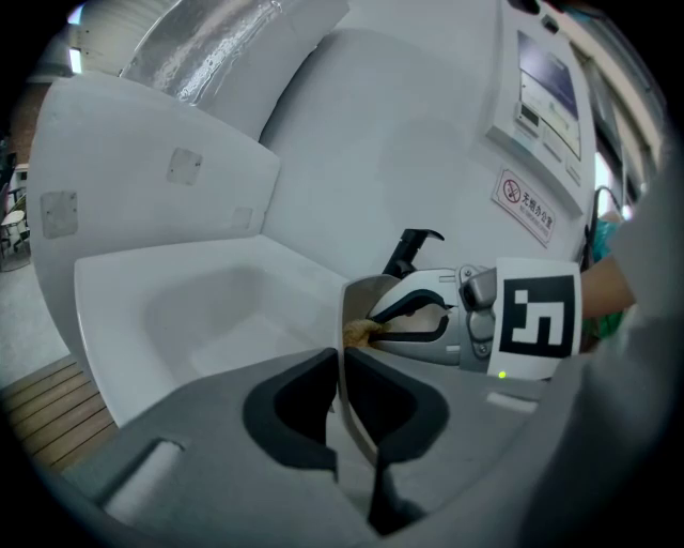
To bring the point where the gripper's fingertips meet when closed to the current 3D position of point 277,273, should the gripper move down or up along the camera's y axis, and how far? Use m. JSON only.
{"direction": "up", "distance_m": 0.047}

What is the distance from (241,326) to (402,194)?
1.475 ft

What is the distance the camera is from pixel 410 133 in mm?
319

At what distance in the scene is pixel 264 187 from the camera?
15.05 inches

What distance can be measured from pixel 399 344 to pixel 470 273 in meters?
0.098

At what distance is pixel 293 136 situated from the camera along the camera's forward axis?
374 millimetres

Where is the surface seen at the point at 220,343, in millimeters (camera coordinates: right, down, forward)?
(-194, 119, 213)

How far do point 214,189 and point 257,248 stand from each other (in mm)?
157

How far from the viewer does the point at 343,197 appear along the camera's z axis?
0.386 m

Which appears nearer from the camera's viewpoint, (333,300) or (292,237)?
(333,300)

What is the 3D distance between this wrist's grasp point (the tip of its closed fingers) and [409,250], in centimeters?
22.3

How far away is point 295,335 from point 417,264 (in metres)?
0.325

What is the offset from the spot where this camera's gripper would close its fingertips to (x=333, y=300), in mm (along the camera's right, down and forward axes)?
(-21, 3, 189)

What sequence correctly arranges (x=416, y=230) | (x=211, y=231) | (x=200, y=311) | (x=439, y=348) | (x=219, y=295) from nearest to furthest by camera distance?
(x=439, y=348) → (x=200, y=311) → (x=219, y=295) → (x=416, y=230) → (x=211, y=231)

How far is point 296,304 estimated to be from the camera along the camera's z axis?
0.291 m

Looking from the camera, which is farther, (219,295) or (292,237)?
(292,237)

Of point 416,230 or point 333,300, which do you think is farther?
point 333,300

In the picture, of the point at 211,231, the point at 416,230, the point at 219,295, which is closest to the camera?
the point at 219,295

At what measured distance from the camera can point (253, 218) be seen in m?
0.399

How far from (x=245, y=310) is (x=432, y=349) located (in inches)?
11.99

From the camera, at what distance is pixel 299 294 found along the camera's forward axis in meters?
0.288

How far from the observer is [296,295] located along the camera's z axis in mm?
289

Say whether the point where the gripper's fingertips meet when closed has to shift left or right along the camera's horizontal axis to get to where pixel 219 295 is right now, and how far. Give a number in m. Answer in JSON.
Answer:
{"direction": "left", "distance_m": 0.203}

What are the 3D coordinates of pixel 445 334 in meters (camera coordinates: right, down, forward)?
(0.096, 0.060, 0.128)

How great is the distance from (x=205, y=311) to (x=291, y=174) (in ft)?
1.270

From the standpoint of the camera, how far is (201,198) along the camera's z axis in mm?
238

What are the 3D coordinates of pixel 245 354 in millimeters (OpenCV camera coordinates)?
(-155, 138, 222)
